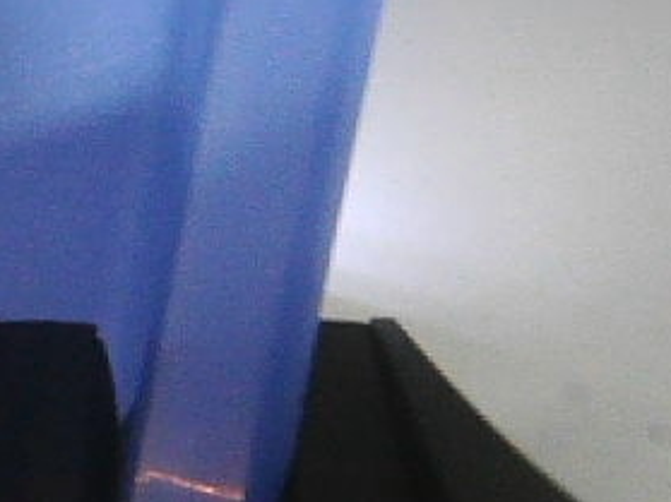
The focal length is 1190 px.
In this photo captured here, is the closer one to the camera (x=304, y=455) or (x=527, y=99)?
(x=304, y=455)

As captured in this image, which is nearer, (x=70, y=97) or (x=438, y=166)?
(x=70, y=97)

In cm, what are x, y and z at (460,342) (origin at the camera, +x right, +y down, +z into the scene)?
(10.3, 7.5, 105.3)

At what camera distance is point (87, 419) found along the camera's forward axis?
96mm

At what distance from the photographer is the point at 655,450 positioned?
1.057m

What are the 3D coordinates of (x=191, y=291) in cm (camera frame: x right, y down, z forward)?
(-1.3, 0.4, 10.8)

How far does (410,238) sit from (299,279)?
935 millimetres

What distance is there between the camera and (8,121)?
0.469ft

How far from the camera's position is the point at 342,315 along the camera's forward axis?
106.4 centimetres

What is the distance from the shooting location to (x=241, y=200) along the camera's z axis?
11.4 centimetres

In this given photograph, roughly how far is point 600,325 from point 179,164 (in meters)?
0.954

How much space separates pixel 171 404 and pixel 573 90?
37.51 inches

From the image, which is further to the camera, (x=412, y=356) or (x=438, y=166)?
(x=438, y=166)

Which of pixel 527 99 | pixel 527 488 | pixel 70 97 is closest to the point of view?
pixel 527 488

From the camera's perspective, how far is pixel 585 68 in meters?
1.019

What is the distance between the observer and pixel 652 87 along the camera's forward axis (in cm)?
101.9

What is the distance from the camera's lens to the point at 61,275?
0.483 feet

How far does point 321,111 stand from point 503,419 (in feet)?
3.166

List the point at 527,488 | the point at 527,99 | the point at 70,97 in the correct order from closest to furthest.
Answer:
the point at 527,488 → the point at 70,97 → the point at 527,99

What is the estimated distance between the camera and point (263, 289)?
10.9 cm

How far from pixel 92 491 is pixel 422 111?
95.0 centimetres

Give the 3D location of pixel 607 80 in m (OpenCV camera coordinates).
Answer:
(0.224, -0.143, 1.020)

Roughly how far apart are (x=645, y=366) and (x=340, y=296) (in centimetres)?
25.3
